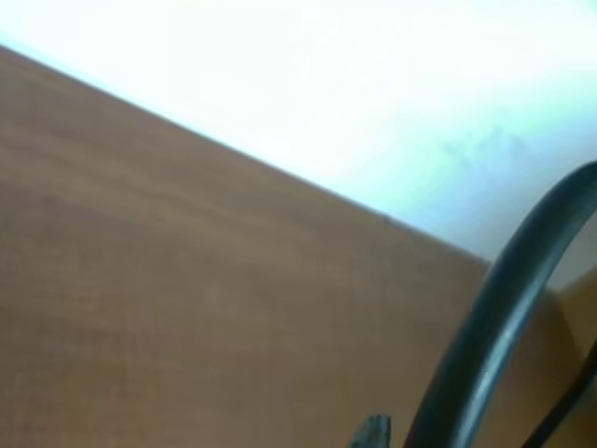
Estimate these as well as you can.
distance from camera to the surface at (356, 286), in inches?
Approximately 26.8 inches
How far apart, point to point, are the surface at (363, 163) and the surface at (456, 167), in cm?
Approximately 12.4 centimeters
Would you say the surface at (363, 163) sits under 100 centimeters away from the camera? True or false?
True
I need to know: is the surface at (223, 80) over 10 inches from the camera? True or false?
True
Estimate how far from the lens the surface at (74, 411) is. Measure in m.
Approximately 0.416 meters
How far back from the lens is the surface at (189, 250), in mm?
Approximately 562 millimeters
